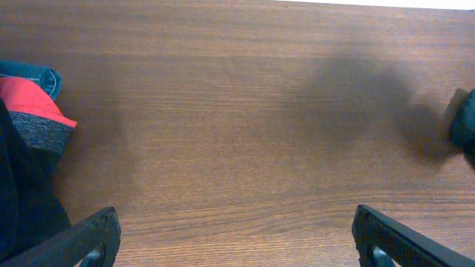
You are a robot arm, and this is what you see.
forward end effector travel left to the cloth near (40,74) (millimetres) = 238
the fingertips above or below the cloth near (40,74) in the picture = below
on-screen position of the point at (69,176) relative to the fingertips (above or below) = above
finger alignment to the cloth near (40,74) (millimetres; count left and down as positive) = 254, -6
